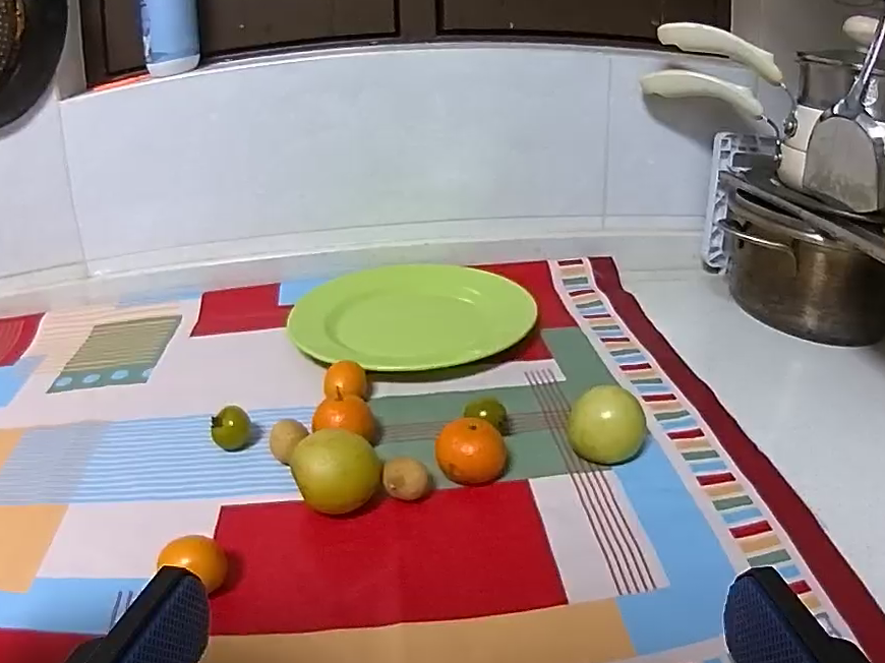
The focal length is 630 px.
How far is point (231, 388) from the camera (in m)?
0.475
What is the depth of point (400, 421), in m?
0.434
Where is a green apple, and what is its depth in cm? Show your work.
Position in the image: (608, 420)
Edge pixels: (606, 384), (606, 464)
Apparent size = 464 − 384 = 80 px
Physical size ≈ 4.9 cm
Depth = focal length × physical size / apparent size = 630 × 4.9 / 80 = 38.6 cm
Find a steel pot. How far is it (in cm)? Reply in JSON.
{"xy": [812, 287], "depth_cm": 51.6}
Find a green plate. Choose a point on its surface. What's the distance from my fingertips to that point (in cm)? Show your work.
Where the fingertips would meet: pixel (473, 555), depth ≈ 12.9 cm
Green plate: pixel (394, 319), depth ≈ 56.6 cm
Ahead = object depth − fingertip depth = 56.6 − 12.9 = 43.7 cm
Right of the fingertips ≈ -6.8 cm
Down from the fingertips ≈ -9.4 cm
Distance = √(ahead² + right² + down²) = √(43.7² + (-6.8)² + (-9.4)²) = 45.2 cm
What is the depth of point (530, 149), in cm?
62.5
